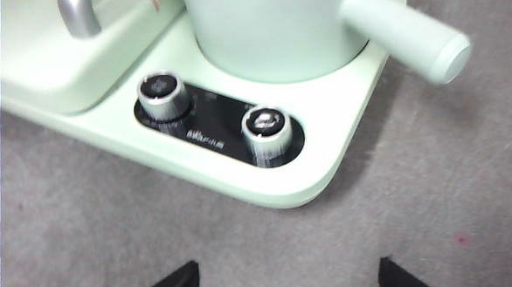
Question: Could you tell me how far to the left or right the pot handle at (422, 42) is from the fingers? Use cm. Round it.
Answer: right 8 centimeters

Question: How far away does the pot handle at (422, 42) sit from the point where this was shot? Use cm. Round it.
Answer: around 23 centimeters

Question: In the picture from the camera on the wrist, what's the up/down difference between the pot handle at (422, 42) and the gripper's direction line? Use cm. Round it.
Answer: up 6 centimeters

